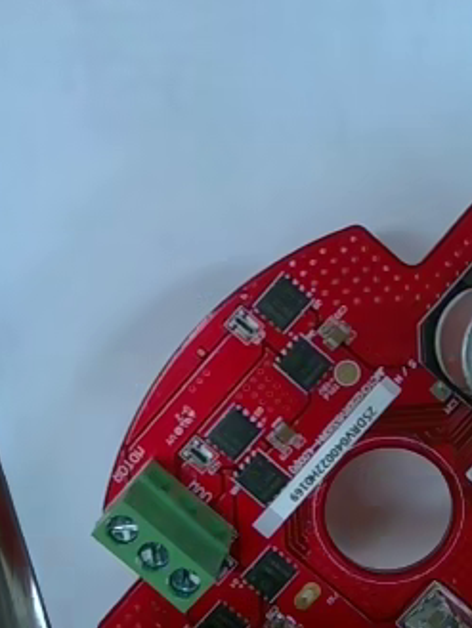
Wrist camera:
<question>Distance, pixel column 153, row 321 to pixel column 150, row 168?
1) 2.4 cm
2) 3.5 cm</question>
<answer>1) 2.4 cm</answer>
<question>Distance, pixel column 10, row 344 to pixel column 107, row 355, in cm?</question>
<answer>1.5 cm.</answer>
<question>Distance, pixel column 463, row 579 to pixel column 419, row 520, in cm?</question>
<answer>1.6 cm.</answer>
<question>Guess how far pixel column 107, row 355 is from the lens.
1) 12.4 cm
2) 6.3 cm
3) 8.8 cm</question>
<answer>1) 12.4 cm</answer>
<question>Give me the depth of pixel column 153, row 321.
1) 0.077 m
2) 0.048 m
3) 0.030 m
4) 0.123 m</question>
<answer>4) 0.123 m</answer>
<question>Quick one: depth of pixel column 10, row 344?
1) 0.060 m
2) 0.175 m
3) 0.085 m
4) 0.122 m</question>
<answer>4) 0.122 m</answer>
